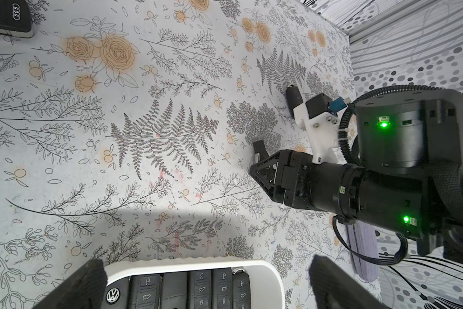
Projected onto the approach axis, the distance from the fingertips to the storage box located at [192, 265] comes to 8 cm.
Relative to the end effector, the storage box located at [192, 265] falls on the left.
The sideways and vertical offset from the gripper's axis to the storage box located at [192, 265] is 1 cm left and 11 cm down.
